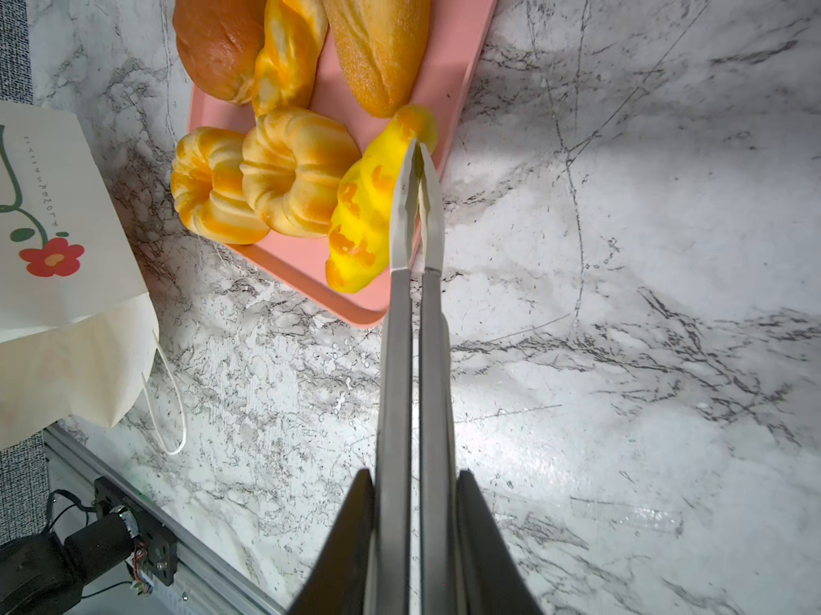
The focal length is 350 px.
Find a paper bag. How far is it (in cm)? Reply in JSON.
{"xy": [49, 319], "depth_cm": 26.6}
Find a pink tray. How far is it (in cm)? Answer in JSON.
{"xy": [292, 259], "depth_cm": 30.4}
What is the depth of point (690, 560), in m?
0.19
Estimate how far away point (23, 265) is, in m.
0.27
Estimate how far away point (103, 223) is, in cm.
32.1
